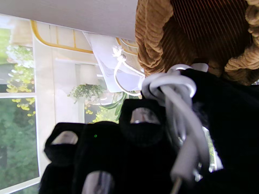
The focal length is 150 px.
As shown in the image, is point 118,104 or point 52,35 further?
point 118,104

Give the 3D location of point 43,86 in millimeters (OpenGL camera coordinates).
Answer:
(-235, 30, -390)

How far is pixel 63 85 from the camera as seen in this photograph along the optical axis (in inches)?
16.71

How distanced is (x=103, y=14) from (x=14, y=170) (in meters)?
0.45

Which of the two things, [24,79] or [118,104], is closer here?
[24,79]

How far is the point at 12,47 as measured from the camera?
358mm

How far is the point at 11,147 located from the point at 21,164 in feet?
0.16

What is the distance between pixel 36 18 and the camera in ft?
1.25

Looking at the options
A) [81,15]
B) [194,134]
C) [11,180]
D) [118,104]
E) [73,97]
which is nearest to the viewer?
[194,134]

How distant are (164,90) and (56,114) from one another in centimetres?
39.7

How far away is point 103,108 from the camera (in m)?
0.51

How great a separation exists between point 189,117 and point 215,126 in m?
0.01

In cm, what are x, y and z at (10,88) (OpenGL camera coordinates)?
(-28.9, 2.1, -34.0)

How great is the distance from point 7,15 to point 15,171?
382 mm

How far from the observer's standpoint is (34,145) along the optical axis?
0.36 m

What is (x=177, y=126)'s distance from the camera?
75 millimetres

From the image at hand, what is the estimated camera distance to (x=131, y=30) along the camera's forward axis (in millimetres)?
505

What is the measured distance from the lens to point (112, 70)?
1.777 feet

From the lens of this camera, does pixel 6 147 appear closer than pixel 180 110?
No

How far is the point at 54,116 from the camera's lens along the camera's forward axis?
0.40 metres

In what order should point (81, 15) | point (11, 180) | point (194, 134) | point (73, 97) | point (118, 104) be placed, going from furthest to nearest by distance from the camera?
point (118, 104) > point (73, 97) > point (81, 15) > point (11, 180) > point (194, 134)

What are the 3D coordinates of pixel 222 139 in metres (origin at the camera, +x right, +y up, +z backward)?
(0.038, -0.018, -0.062)

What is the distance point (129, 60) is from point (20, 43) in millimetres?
367
